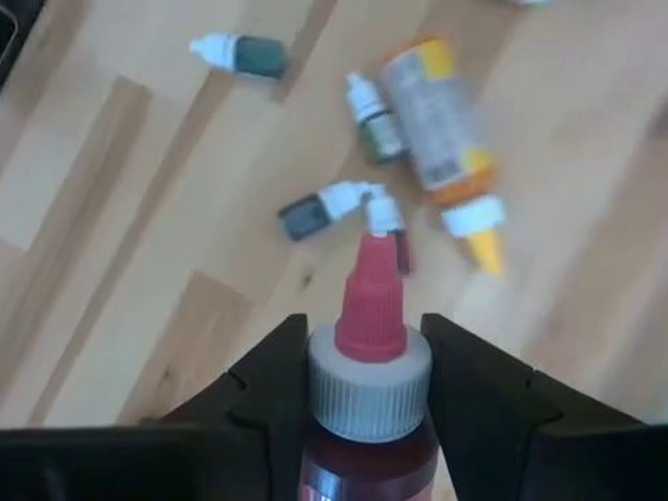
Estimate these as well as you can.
Does the point at x=189, y=63 or the point at x=380, y=352 sit farther from the camera? Answer in JSON. -> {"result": "point at x=189, y=63"}
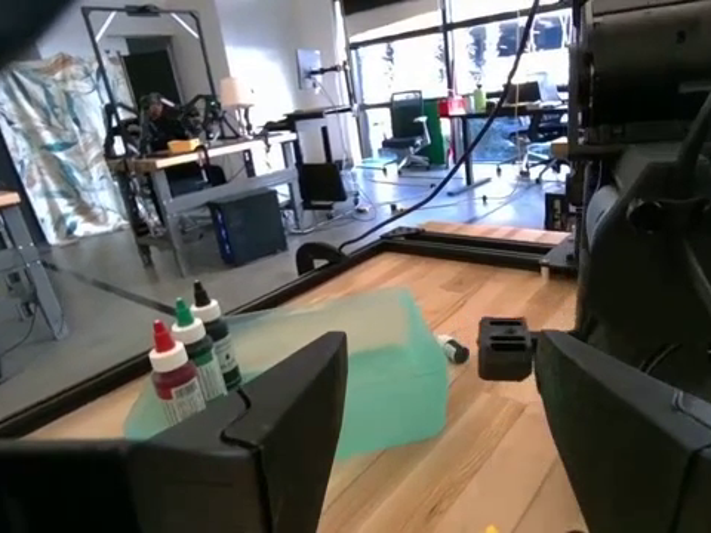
Does the point at x=280, y=222 or the point at x=613, y=199 sit farther from the camera? Answer in JSON. -> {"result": "point at x=280, y=222"}
